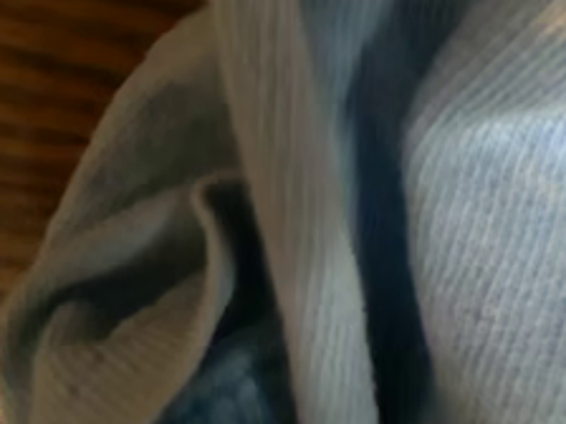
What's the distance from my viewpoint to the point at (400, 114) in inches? 2.8
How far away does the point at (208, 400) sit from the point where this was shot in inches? 3.3
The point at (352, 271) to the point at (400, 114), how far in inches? 0.6
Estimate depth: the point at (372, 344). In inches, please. 3.0
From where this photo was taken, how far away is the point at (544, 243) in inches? 2.7
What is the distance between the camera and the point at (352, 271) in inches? 2.9
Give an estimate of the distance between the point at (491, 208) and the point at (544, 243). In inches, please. 0.2
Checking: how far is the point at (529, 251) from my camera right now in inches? 2.7
